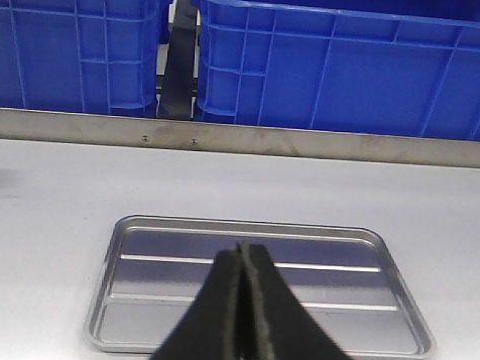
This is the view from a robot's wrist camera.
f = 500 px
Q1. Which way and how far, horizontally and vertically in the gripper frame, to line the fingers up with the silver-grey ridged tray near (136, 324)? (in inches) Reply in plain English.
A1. The sideways and vertical offset from the gripper's axis to the silver-grey ridged tray near (136, 324) is 2.8 in left and 6.3 in down.

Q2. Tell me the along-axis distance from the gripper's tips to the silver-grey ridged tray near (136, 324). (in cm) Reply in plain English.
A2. The silver-grey ridged tray near (136, 324) lies ahead of the gripper tips, along the gripper axis, by 18.0 cm.

